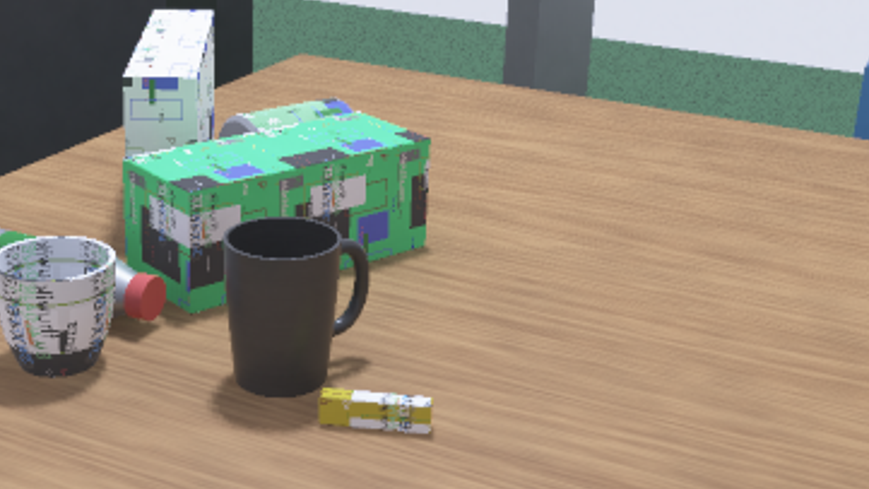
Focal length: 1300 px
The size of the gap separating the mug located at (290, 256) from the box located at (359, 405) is 25 mm.
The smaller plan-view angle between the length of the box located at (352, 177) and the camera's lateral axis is 42 degrees.
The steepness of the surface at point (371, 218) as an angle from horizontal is 90 degrees.
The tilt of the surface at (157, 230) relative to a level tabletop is 90 degrees.
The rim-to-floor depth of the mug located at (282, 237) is 88 mm.
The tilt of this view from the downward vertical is 68 degrees.
